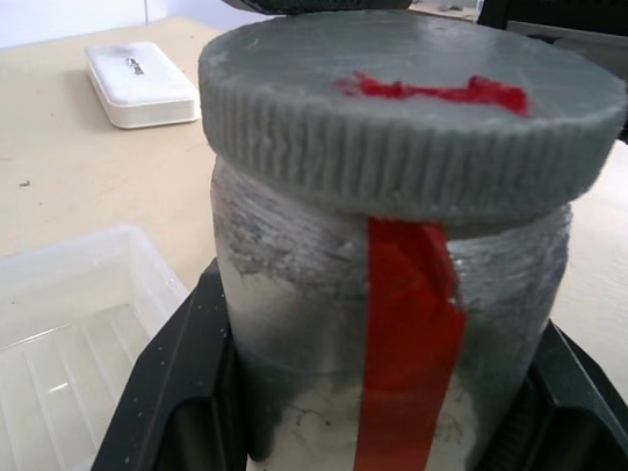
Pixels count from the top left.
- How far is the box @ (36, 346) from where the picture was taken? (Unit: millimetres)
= 227
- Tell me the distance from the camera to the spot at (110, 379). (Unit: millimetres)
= 217
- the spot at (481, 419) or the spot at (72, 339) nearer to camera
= spot at (481, 419)
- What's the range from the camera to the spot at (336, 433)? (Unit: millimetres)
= 60
